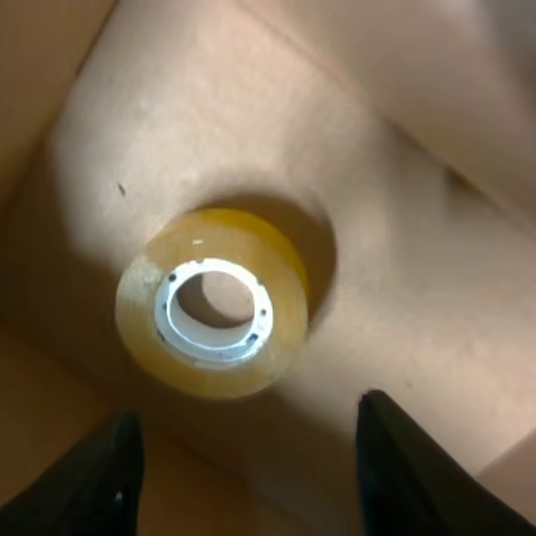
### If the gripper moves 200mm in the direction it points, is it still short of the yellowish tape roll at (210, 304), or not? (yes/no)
no

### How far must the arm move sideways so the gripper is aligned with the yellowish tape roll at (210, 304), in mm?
left by 9

